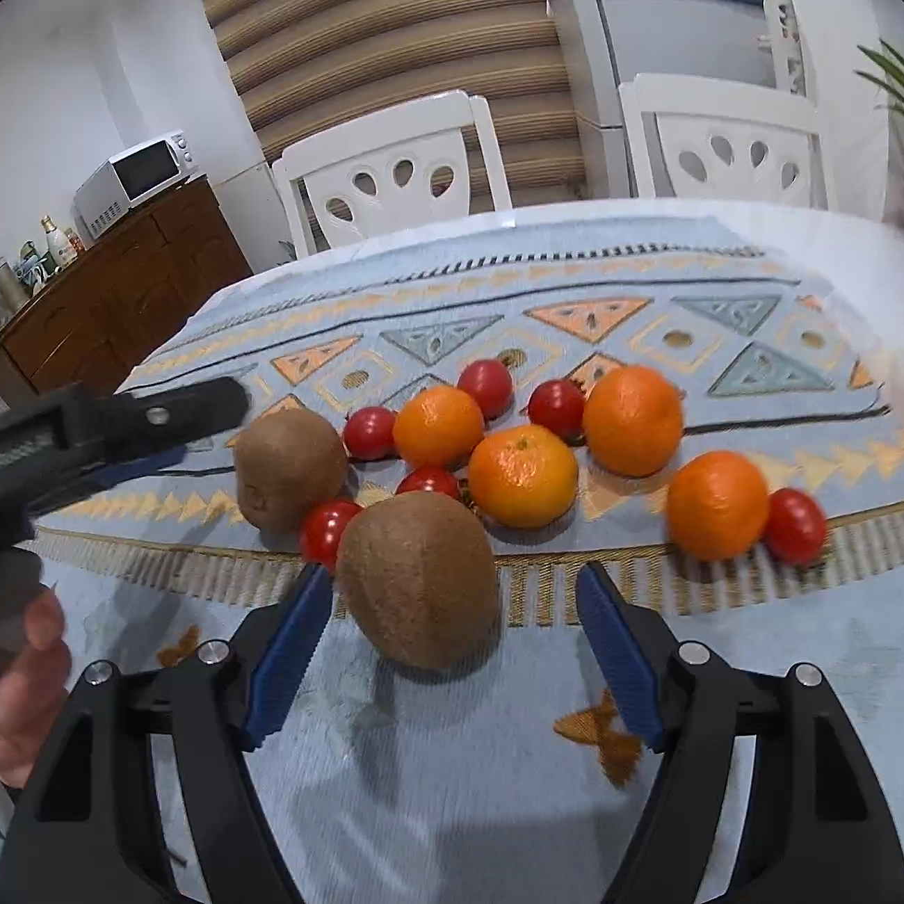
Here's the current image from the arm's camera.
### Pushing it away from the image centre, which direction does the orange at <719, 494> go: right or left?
Right.

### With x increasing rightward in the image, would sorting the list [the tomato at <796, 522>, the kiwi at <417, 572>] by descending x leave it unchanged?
Yes.

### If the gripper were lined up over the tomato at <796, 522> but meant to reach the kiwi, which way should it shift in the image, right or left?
Left.

